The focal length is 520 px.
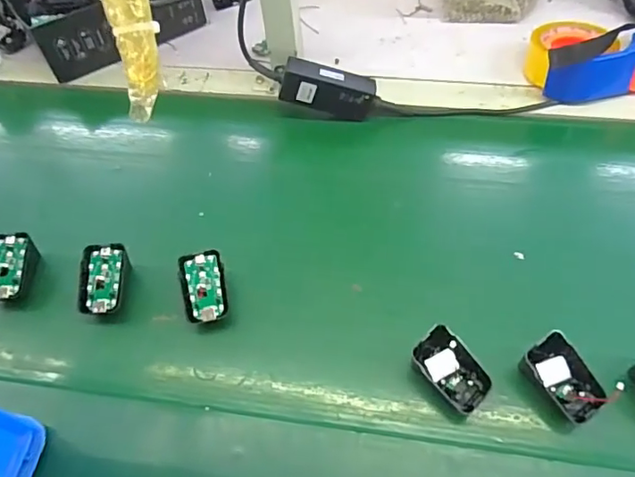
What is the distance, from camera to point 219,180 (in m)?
0.649

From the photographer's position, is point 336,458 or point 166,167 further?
point 166,167

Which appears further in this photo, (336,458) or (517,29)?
(517,29)

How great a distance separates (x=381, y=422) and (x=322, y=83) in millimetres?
383

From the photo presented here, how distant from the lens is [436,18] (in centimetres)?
77.1

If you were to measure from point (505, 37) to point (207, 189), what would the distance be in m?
0.476

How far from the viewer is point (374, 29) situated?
2.482 feet

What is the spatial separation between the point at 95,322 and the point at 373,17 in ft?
1.903

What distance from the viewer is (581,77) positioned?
2.011ft

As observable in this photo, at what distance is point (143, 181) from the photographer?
646 mm

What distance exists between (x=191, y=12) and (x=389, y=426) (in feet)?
2.132

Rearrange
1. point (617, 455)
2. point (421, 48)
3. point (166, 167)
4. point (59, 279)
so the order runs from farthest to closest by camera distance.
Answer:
point (421, 48) > point (166, 167) > point (59, 279) > point (617, 455)

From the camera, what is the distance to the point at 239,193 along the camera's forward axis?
650 millimetres

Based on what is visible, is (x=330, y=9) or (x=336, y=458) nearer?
(x=336, y=458)

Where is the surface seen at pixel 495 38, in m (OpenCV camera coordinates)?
(0.259, -0.293, 0.727)

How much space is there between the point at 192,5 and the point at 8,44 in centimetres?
29.0

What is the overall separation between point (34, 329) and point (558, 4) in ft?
2.755

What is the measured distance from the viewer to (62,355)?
1.704 feet

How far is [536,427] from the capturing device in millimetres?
454

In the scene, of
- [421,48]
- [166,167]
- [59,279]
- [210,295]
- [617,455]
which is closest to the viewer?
[617,455]

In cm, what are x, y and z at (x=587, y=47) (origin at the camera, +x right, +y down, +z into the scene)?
(31.8, -22.7, 58.9)

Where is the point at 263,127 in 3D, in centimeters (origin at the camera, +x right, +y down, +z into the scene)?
(-7.3, -15.5, 69.6)

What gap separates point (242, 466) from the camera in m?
0.442
